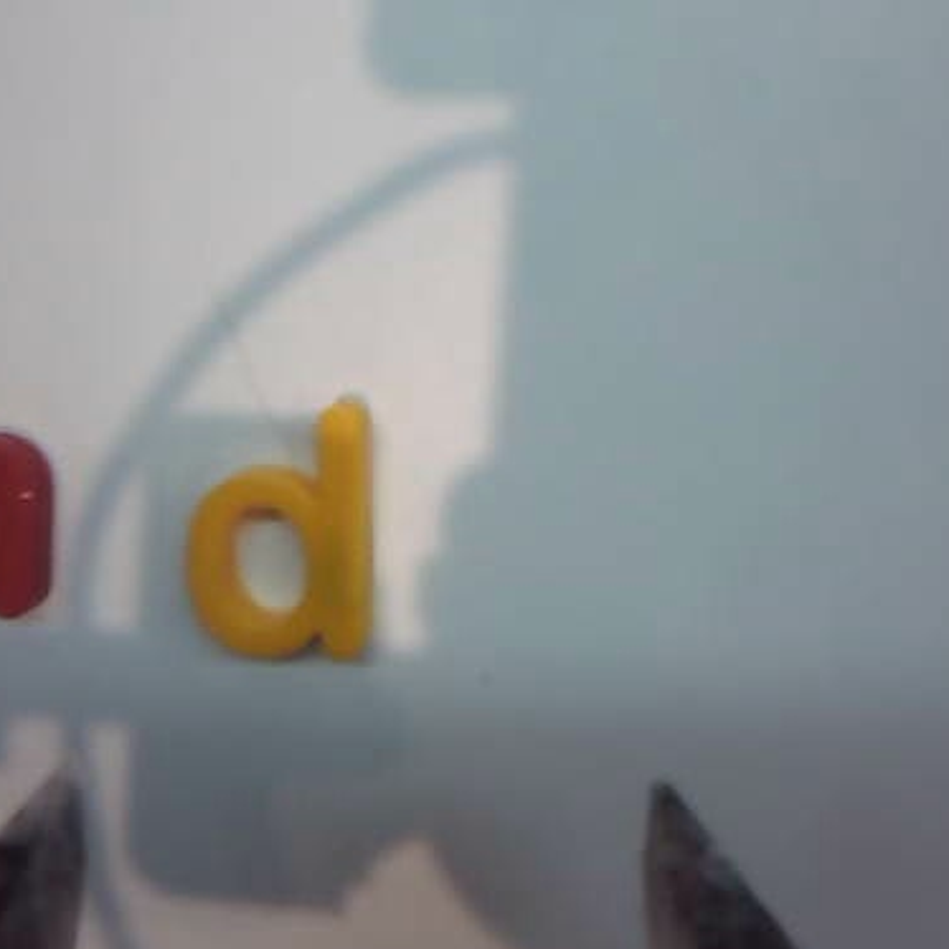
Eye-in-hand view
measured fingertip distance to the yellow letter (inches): 2
